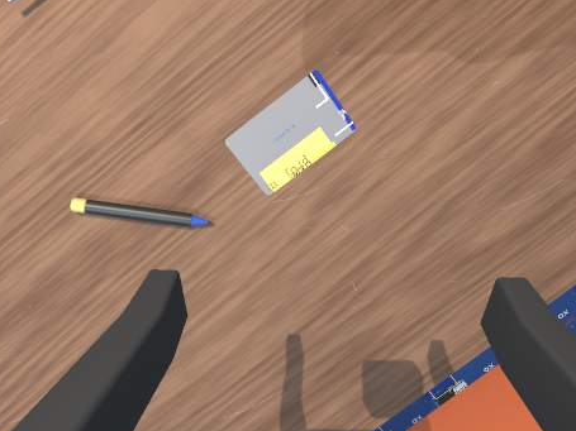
Operator: Say which is nearer to the lens: the spot at 546,273 or the pen at pixel 136,212.
Robot: The pen at pixel 136,212, by the look of it.
Operator: How do the card at pixel 291,133 and the spot at 189,386 compare, which is closer to the camera?
Robot: The nearer one is the card at pixel 291,133.
Operator: The spot at 181,78 closer than the spot at 74,360? Reply YES or NO.
Robot: YES
Operator: For the log: distance between the card at pixel 291,133 and the pen at pixel 136,212, in centimeters?
Robot: Somewhere around 12.9 cm.
Operator: I need the actual distance from the spot at 189,386 to the spot at 375,19, not the on-screen one. I need it in centimeters.
Robot: ~33.1 cm
Operator: Checking: how far is the spot at 117,250 from my camera right now, in centimeters?
Robot: I'd say 32.2 cm.
Operator: From this vantage point, how far off is the spot at 375,19, in centimeters?
Robot: I'd say 29.7 cm.
